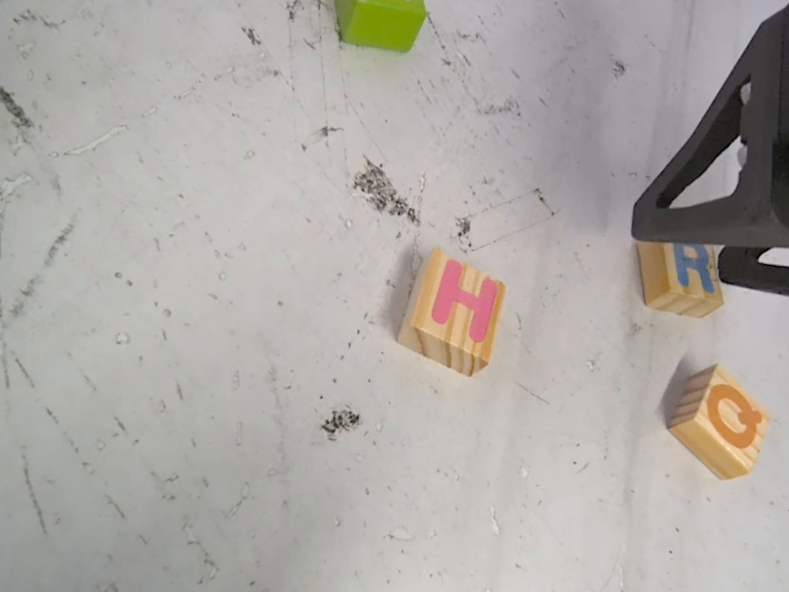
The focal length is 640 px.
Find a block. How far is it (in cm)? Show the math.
Position in the image: (458, 300)
Opposite edges: (433, 360), (478, 271)
Apparent span = √((478 - 433)² + (360 - 271)²) = 100 px
Actual span ≈ 3.3 cm
Distance = focal length · actual span / apparent span = 640 · 3.3 / 100 = 21.1 cm
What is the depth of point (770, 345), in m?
0.296
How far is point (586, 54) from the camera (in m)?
0.307
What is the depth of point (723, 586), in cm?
24.2
